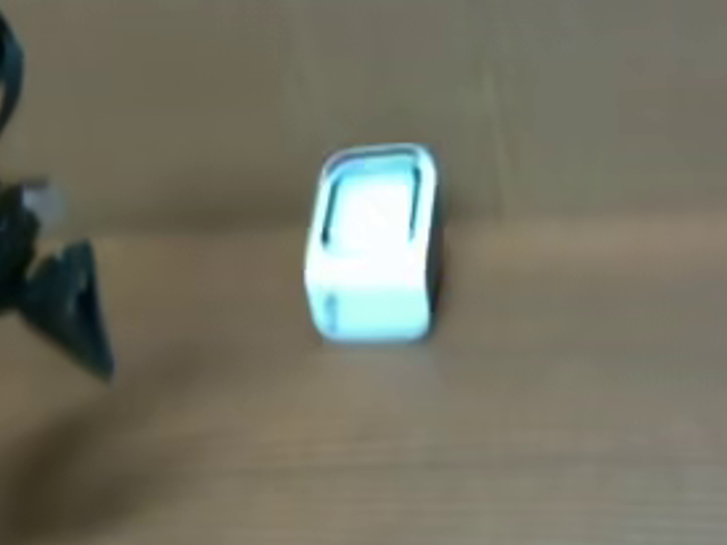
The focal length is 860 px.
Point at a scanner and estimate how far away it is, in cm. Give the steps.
Location: (376, 244)
Opposite edges: (372, 146), (372, 342)
Size in pixels = 342 - 146 = 196 px
Physical size ≈ 15.4 cm
Distance = focal length × physical size / size in pixels = 860 × 15.4 / 196 = 67.6 cm
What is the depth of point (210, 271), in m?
0.785
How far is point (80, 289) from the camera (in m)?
0.461
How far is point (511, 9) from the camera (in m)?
0.615
